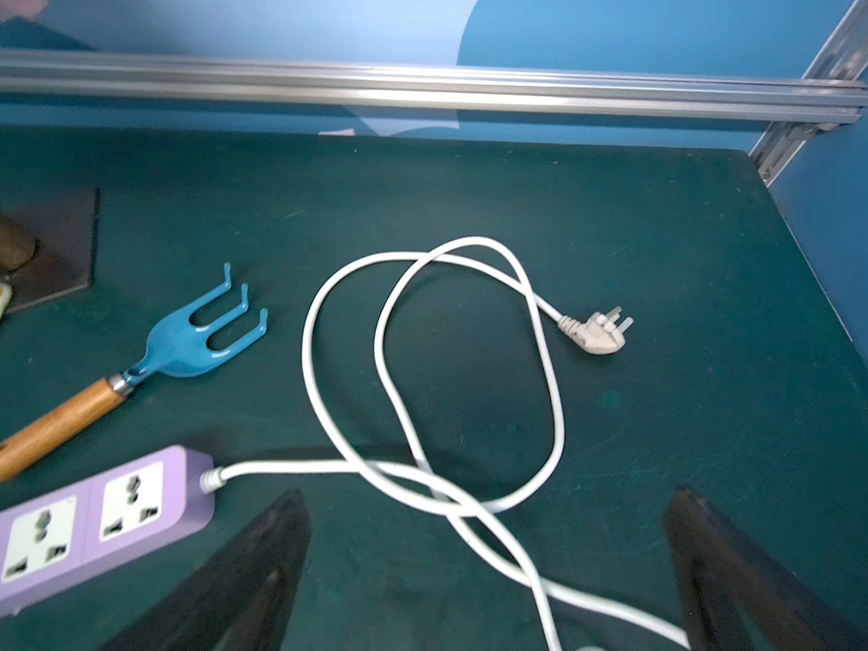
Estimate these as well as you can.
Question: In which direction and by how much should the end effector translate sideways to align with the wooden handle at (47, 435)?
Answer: That's 12.7 inches to the left.

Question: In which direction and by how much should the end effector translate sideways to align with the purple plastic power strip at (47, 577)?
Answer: That's 10.3 inches to the left.

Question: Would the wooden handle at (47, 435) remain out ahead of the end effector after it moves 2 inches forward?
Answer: Yes.

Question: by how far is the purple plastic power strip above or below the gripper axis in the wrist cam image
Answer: Looks like 5.8 inches down.

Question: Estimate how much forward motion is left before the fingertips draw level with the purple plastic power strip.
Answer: 2.5 inches in the pointing direction.

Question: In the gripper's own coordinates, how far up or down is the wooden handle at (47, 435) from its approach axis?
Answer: It's 4.5 inches down.

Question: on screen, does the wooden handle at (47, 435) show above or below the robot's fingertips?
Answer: In the image, the wooden handle at (47, 435) is above the robot's fingertips.

